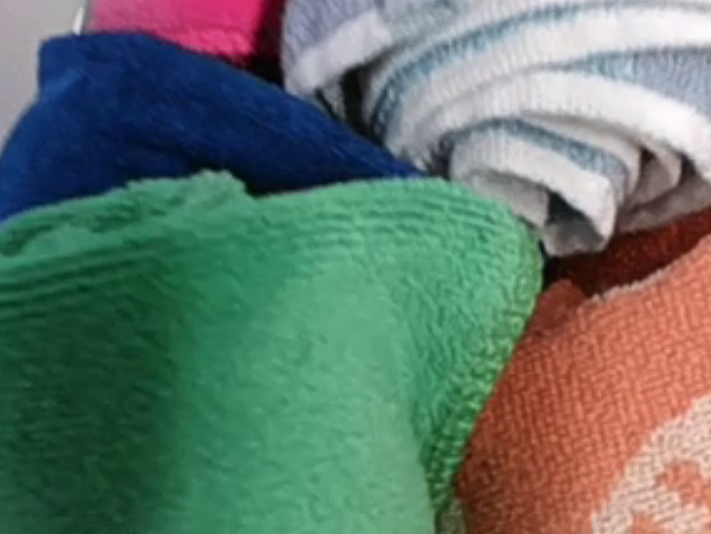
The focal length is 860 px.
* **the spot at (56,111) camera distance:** 6 in
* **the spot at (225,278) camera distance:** 4 in
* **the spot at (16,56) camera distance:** 9 in
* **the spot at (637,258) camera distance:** 6 in
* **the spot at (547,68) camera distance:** 5 in
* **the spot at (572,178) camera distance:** 5 in
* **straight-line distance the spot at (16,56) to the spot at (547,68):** 7 in
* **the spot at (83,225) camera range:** 4 in
